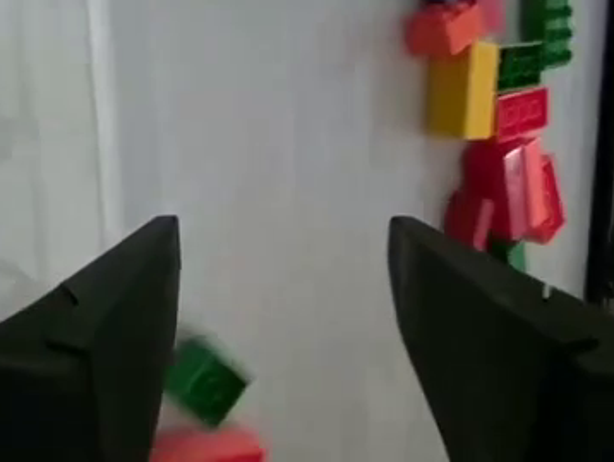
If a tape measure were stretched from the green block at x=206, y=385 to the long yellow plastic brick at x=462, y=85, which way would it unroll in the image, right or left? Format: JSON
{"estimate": "right"}

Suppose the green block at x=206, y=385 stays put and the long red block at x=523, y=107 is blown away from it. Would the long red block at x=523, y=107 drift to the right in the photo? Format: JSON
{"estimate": "yes"}

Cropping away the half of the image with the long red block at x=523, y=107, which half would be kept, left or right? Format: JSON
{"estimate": "left"}

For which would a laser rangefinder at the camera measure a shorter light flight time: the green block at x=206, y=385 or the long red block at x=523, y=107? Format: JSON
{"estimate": "the green block"}

